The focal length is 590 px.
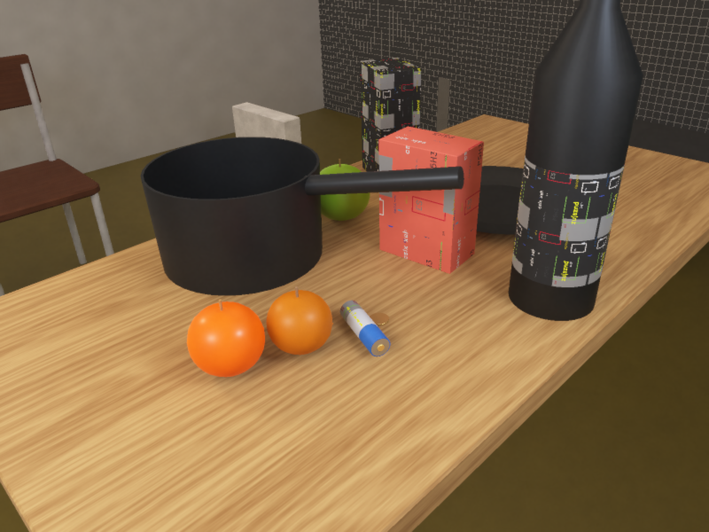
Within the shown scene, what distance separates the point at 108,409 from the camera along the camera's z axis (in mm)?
503

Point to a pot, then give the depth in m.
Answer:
(256,224), 0.613 m

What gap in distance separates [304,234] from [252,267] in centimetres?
7.0

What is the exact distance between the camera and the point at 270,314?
1.772 ft

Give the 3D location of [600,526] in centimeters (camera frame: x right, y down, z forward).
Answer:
(57.1, 60.4, 138.0)

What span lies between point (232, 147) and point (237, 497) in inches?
18.61

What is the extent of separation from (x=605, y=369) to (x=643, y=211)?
118.8 cm

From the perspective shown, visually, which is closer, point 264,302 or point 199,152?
point 264,302

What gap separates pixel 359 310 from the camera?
58.2 cm

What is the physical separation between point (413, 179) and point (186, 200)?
0.227 metres

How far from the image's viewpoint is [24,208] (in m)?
1.921

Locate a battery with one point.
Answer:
(365,328)

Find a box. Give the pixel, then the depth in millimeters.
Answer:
[386, 103], 842 millimeters

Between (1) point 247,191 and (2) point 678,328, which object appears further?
(2) point 678,328

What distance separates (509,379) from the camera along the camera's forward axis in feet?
1.712

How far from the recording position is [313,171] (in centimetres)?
65.1

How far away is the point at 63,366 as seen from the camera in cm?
55.3

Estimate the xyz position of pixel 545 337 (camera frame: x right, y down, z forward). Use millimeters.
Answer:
(184, 69, 572)

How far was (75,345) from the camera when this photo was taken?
0.581 metres

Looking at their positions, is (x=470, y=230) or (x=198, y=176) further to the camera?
(x=198, y=176)
